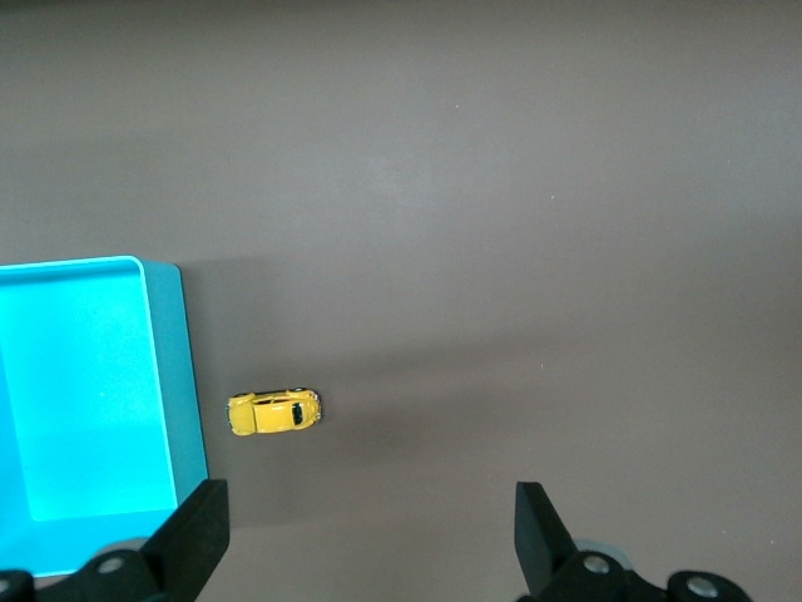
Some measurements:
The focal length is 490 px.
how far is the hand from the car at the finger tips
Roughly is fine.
About 362 mm straight-line.

